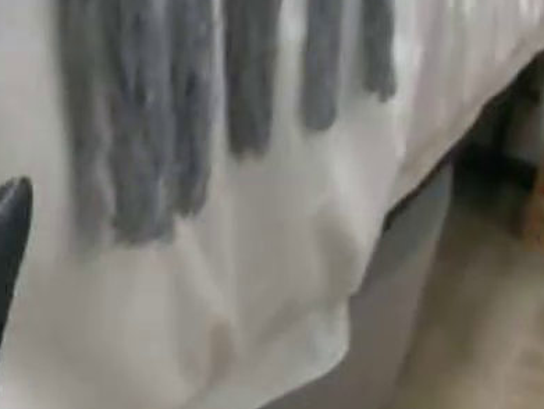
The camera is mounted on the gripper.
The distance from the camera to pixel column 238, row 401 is 33.7 cm.
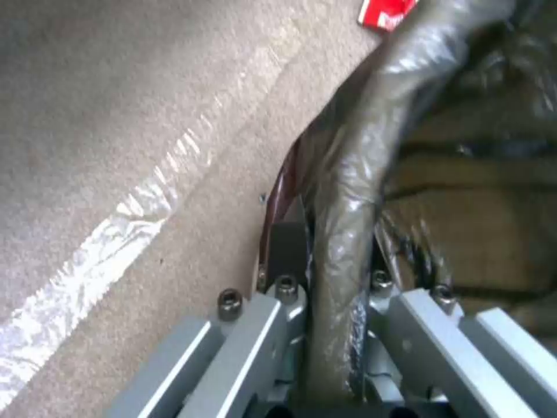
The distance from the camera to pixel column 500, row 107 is 18.3 cm.
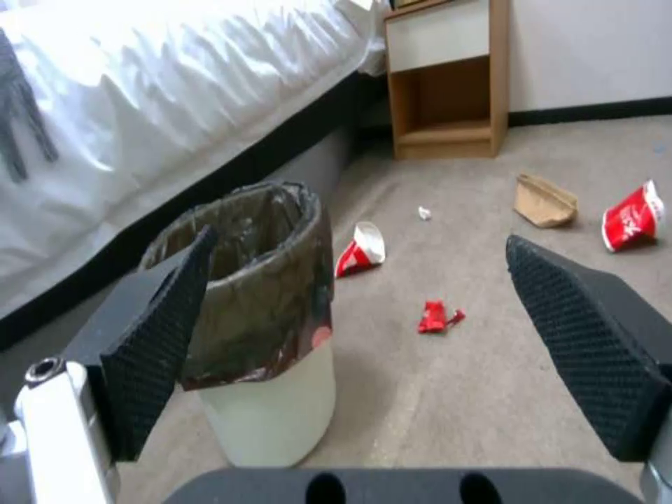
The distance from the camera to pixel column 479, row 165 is 117.5 cm.
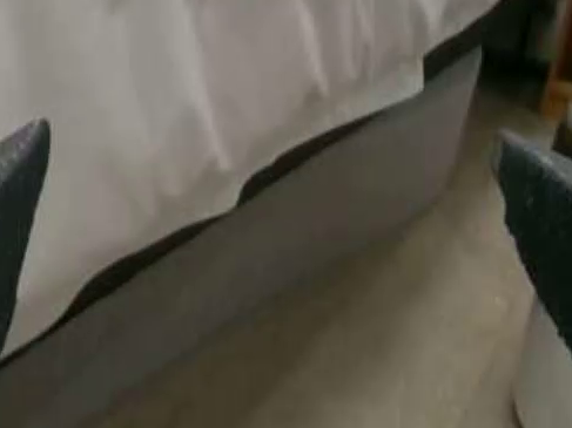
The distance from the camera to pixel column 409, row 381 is 69.6 cm.
